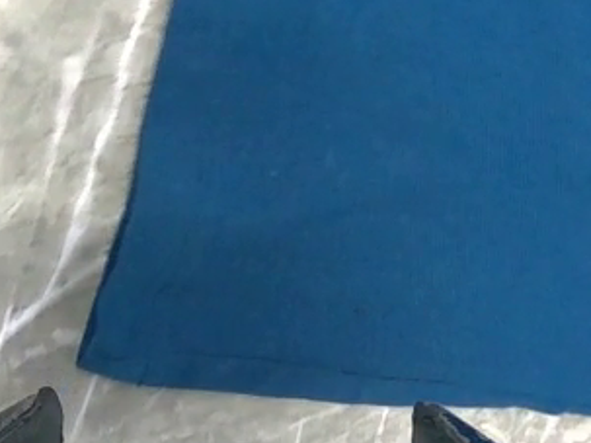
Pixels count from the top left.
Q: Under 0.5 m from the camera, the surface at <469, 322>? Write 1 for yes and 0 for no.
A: 1
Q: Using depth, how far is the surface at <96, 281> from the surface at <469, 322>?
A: 13.5 cm.
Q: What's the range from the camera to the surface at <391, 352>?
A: 26.2 cm.
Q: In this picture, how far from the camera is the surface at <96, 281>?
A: 21.7 cm.
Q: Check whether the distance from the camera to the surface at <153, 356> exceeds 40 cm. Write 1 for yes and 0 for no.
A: 0
